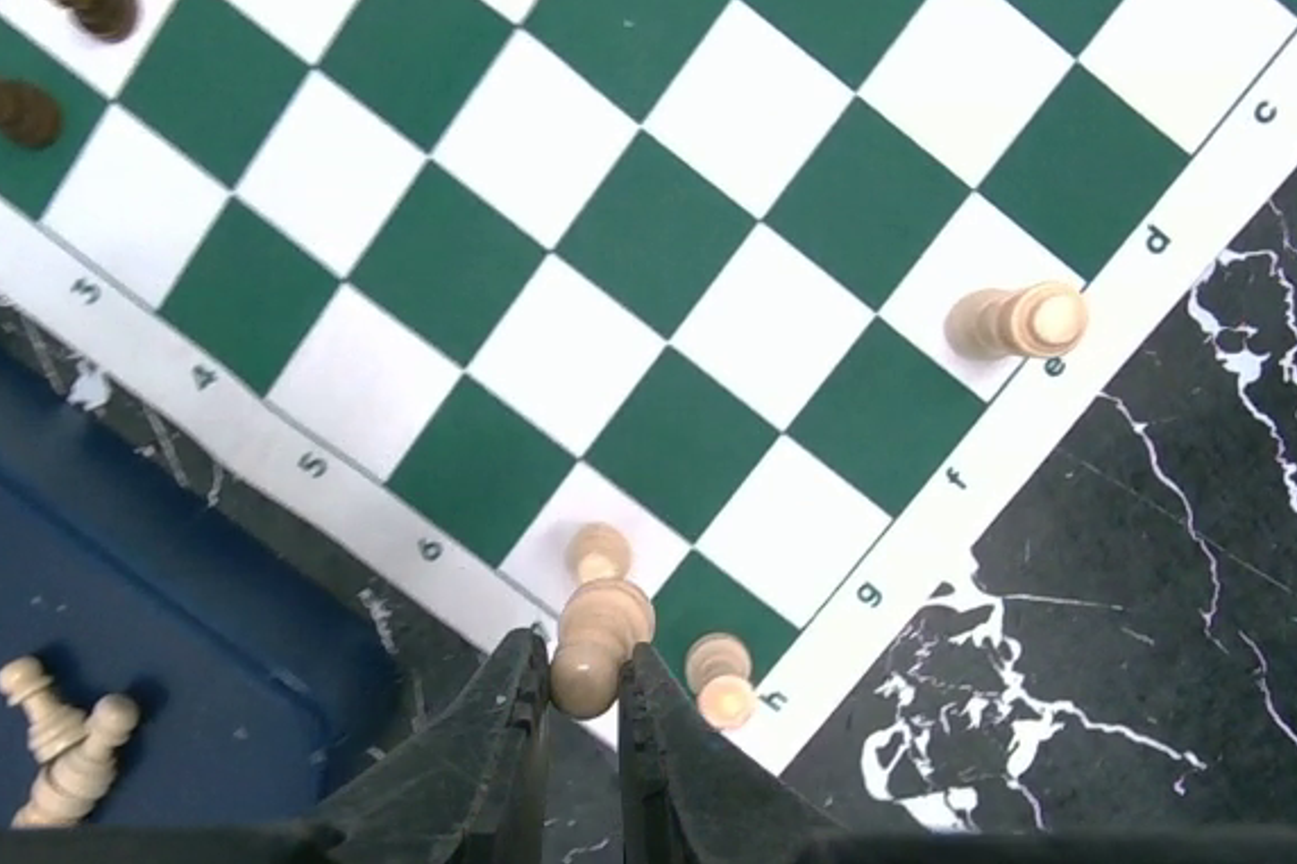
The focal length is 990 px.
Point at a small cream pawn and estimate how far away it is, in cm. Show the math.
Position in the image: (57, 724)
Opposite edges: (13, 662), (66, 749)
Apparent size = √((66 − 13)² + (749 − 662)²) = 102 px
Actual size ≈ 2.7 cm
Distance = focal length × actual size ÷ apparent size = 990 × 2.7 ÷ 102 = 26.2 cm
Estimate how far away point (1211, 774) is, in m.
0.262
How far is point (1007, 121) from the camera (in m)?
0.234
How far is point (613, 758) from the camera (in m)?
0.269
